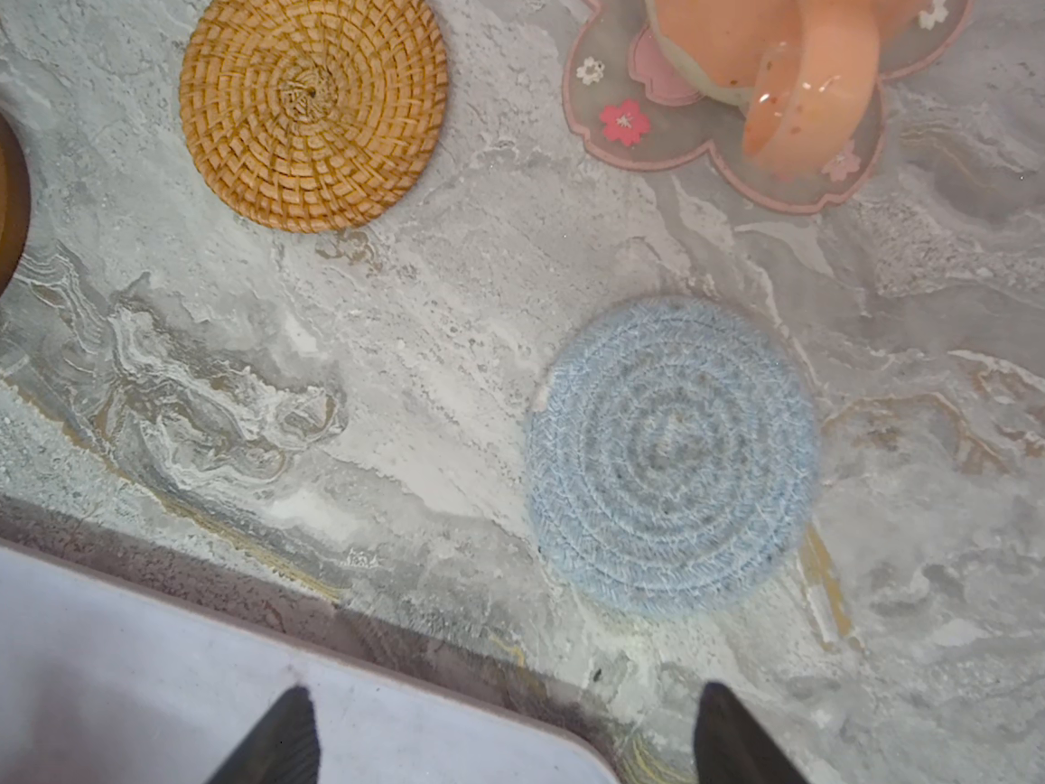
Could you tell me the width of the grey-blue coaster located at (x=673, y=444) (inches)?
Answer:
4.1
